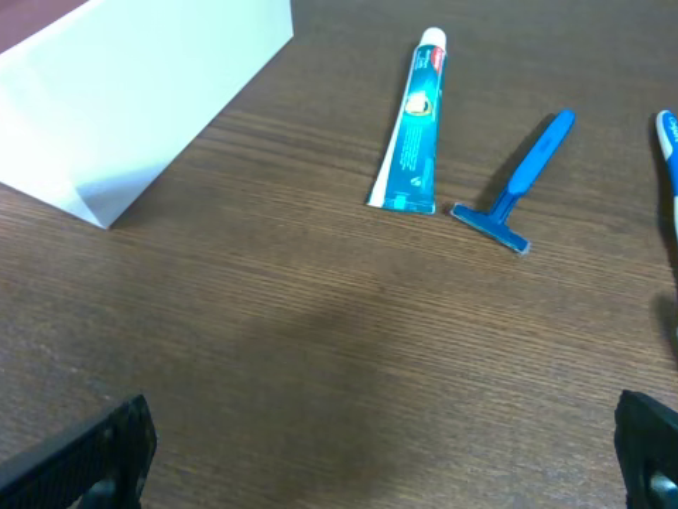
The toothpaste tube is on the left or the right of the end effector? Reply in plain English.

Right, I think.

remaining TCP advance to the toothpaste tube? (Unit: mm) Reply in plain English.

Looks like 163 mm.

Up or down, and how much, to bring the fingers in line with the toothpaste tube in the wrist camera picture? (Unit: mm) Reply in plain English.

I'd say 3 mm up.

